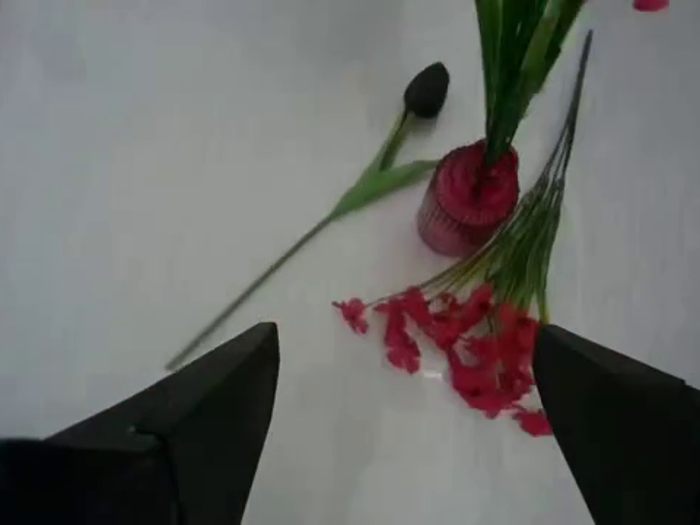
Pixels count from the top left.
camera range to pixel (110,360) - 0.374 metres.
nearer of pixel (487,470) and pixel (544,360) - Pixel (544,360).
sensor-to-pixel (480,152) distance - 0.295 metres.
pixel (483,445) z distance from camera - 0.359 metres.
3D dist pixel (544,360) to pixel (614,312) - 0.329 metres.
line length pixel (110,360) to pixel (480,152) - 0.317 metres.
